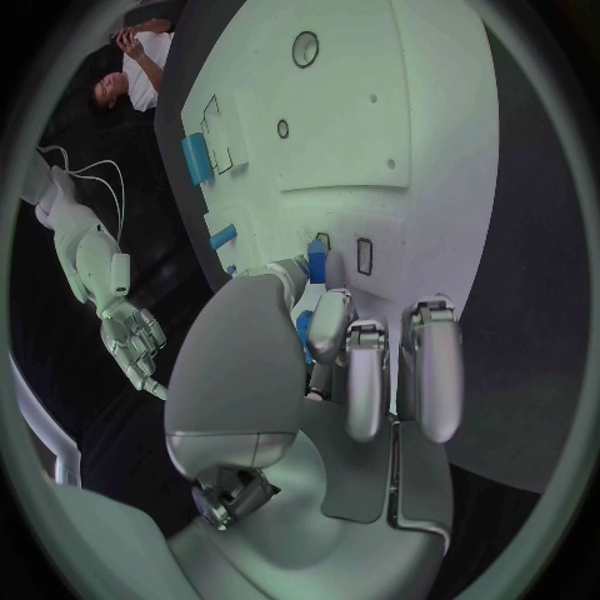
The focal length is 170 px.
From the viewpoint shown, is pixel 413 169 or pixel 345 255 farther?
pixel 345 255

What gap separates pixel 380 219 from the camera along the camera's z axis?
0.098m

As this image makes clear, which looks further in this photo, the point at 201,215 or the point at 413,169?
the point at 201,215

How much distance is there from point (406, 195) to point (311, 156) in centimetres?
6.7

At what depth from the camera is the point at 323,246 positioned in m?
0.131

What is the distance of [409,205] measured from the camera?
86mm

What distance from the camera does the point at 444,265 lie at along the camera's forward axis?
0.087 m

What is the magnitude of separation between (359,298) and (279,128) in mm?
134

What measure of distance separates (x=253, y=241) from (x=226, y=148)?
10.3cm

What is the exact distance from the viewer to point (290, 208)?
0.148 meters

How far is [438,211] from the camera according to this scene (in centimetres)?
7.6

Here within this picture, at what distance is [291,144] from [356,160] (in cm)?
5.3

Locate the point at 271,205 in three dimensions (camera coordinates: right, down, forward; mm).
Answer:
(-33, -79, 166)

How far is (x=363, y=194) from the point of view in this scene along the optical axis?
0.336ft

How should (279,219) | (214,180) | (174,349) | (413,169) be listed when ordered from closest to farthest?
1. (413,169)
2. (279,219)
3. (214,180)
4. (174,349)

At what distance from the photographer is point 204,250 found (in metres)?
0.442

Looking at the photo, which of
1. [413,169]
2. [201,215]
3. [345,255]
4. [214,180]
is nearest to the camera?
[413,169]

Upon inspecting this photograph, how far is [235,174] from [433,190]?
0.667 feet

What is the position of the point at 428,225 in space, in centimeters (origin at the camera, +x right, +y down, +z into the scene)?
(7.7, -3.7, 8.4)

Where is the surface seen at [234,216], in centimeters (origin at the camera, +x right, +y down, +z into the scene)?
(-9.3, -9.1, 21.0)

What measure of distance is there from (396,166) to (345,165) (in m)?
0.032

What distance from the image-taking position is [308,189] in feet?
0.422

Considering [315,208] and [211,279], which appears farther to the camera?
[211,279]
